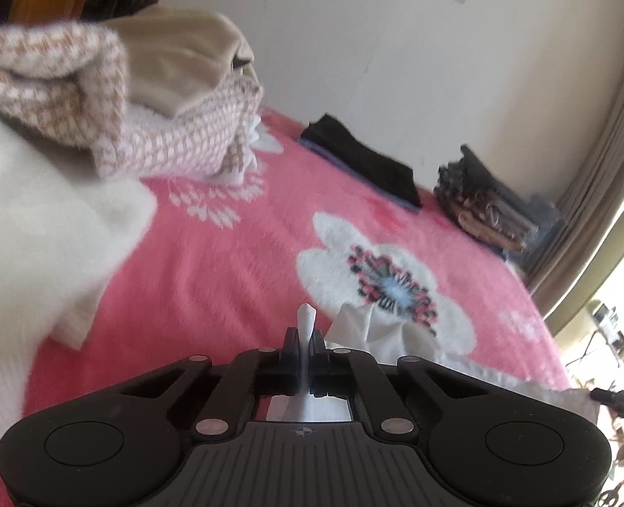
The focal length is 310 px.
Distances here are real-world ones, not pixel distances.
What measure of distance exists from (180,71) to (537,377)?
55.9 centimetres

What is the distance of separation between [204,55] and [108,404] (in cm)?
25.7

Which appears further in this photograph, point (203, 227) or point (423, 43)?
point (423, 43)

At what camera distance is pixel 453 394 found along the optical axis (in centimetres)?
7.7

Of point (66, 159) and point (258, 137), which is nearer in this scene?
point (66, 159)

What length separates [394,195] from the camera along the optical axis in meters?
0.609

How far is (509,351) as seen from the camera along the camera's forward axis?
13.94 inches

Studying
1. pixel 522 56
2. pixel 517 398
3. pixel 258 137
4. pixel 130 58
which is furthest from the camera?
pixel 522 56

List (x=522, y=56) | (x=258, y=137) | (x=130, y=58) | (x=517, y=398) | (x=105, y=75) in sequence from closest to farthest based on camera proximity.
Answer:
1. (x=517, y=398)
2. (x=105, y=75)
3. (x=130, y=58)
4. (x=258, y=137)
5. (x=522, y=56)

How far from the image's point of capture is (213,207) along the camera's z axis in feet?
0.957

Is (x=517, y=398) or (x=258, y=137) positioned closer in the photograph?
(x=517, y=398)

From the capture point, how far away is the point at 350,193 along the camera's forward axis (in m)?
0.514

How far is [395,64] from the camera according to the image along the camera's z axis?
1254 millimetres

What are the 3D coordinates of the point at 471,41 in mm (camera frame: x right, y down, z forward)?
(782, -1038, 1118)

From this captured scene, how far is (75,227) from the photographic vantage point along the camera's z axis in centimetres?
14.4

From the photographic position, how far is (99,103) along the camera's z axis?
135mm

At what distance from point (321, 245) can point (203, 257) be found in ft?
0.452

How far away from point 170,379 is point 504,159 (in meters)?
1.784

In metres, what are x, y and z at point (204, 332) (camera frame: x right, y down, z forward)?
(-0.067, 0.049, 0.185)

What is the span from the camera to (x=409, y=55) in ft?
3.996

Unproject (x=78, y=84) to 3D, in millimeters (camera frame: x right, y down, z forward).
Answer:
(-141, -105, 130)

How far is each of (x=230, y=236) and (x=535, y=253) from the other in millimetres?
1707

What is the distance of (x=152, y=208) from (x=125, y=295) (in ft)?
0.268
